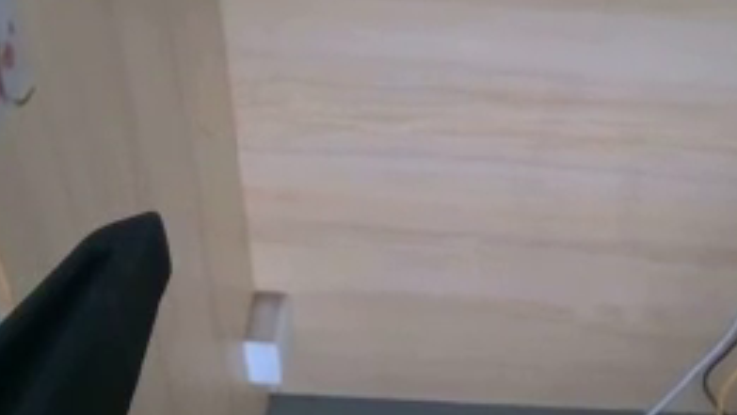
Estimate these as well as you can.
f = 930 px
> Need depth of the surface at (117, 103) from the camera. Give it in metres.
Roughly 0.652 metres.
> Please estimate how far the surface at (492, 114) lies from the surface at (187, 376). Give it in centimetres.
I'd say 40.7 centimetres.
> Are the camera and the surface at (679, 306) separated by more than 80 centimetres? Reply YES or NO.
YES.
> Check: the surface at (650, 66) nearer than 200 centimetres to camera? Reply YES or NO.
YES.
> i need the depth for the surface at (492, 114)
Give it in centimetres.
Approximately 100.7 centimetres.
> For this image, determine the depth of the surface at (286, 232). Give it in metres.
Looks like 1.142 metres.
